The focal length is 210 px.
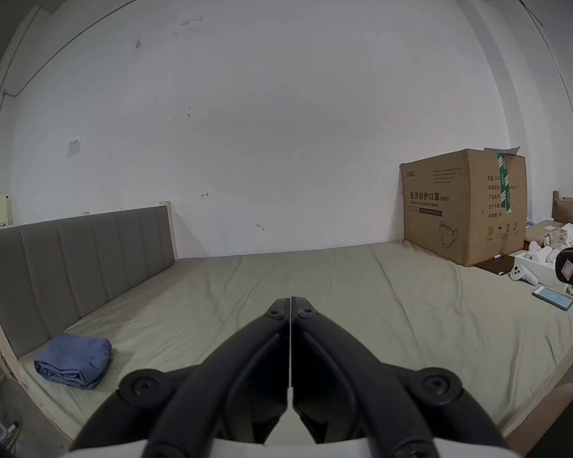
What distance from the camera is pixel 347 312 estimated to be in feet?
1.839

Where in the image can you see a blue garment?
[75,361]

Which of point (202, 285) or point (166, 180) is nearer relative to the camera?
point (202, 285)

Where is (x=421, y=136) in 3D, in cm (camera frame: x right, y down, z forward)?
(92.5, -61.2, 116.1)

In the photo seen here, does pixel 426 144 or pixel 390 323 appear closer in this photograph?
pixel 390 323

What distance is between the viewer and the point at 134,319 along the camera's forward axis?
0.533m

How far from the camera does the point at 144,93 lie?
1107 mm

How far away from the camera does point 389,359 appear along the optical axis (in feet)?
1.141

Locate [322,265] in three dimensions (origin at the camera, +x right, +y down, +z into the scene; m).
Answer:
(0.164, 0.173, 0.966)

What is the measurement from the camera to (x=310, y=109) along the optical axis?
3.782 feet

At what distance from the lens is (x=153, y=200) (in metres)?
1.241

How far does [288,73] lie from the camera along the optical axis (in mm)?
1109

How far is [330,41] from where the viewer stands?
1057mm

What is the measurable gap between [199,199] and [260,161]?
45.4cm

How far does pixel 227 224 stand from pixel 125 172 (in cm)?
87.8

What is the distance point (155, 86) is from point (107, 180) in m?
0.791

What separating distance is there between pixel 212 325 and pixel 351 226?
0.986 m

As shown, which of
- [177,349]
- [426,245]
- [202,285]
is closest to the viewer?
[177,349]
